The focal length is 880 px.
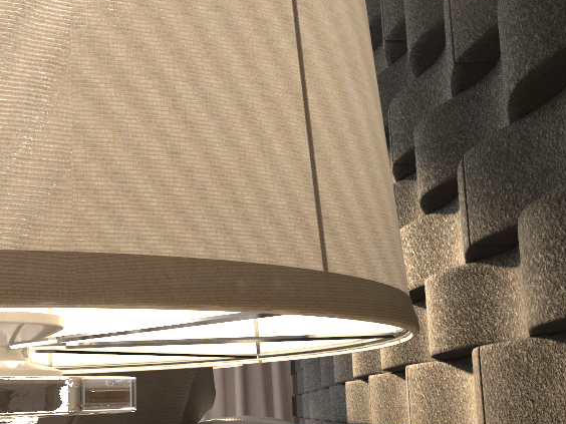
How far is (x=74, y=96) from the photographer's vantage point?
30 cm

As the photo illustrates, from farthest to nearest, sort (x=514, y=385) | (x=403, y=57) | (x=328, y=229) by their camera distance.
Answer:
1. (x=403, y=57)
2. (x=514, y=385)
3. (x=328, y=229)

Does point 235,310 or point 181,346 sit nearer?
point 235,310

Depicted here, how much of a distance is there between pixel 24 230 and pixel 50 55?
0.20ft

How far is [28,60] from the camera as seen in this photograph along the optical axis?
29 cm

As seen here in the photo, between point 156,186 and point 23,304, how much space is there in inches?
2.4

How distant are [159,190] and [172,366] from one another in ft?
1.36

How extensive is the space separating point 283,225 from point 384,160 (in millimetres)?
119

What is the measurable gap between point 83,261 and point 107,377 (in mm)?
206

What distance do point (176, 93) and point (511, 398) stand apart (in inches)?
23.3

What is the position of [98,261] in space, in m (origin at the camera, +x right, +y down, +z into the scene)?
(-0.06, 0.02, 0.28)

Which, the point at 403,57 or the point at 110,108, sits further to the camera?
the point at 403,57

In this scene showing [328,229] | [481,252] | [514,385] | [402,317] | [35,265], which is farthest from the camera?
[481,252]

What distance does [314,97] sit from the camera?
37cm

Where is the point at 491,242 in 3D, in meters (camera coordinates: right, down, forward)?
(0.21, 0.03, 0.88)

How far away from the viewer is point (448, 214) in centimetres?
115

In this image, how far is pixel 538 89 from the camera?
742 mm

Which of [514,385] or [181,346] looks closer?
[181,346]

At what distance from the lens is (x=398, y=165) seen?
1.34 meters

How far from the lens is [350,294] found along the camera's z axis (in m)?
0.35

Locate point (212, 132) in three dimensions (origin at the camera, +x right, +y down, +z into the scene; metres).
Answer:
(-0.03, -0.03, 0.32)

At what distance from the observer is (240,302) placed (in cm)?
30

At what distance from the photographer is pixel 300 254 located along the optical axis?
335 millimetres
